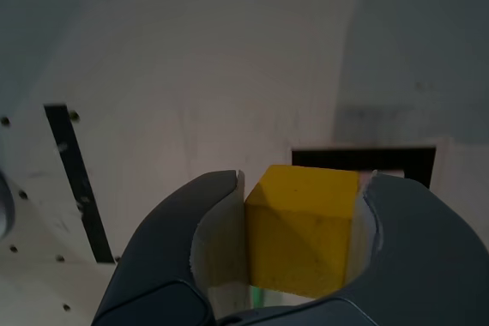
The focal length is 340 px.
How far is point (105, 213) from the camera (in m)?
0.297
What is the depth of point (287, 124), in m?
0.236
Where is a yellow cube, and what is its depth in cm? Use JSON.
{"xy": [299, 266], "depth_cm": 11.6}
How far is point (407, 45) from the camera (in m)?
0.203
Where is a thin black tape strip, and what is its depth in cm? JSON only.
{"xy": [57, 111], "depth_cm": 26.1}
